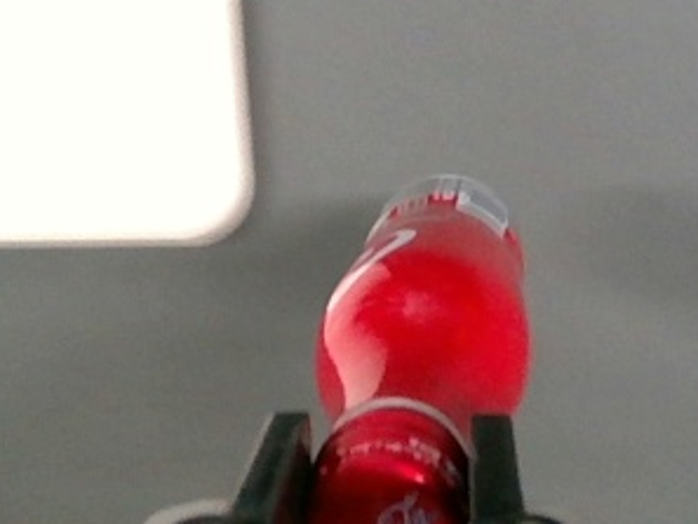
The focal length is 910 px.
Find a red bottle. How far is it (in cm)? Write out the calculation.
Pixel: (426, 318)
Edge pixels: (318, 384), (520, 395)
Apparent size = √((520 − 318)² + (395 − 384)²) = 202 px
Physical size ≈ 4.4 cm
Distance = focal length × physical size ÷ apparent size = 910 × 4.4 ÷ 202 = 19.8 cm
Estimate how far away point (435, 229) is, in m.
0.238
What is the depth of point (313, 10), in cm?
43.6
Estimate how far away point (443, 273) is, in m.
0.207
